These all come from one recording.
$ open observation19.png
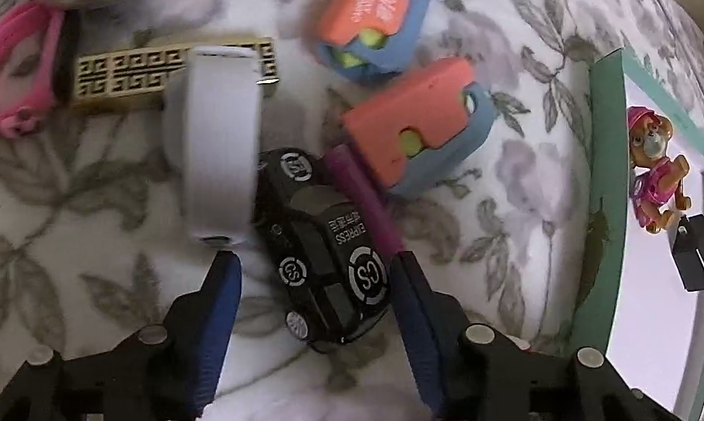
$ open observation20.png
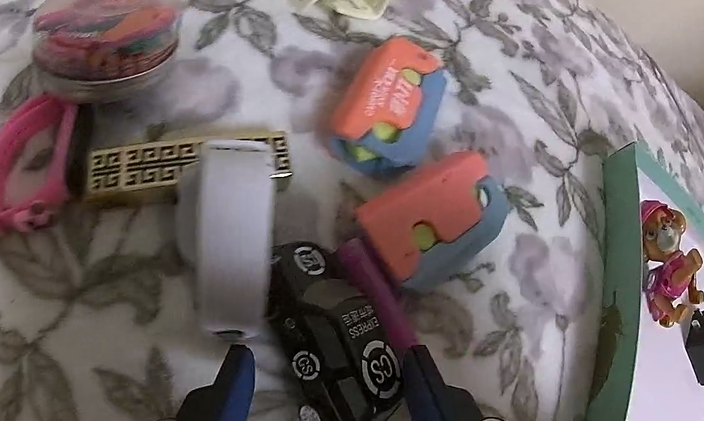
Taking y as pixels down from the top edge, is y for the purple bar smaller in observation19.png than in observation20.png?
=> Yes
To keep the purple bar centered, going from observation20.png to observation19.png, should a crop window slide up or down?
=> Up
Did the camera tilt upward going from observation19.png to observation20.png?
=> Yes
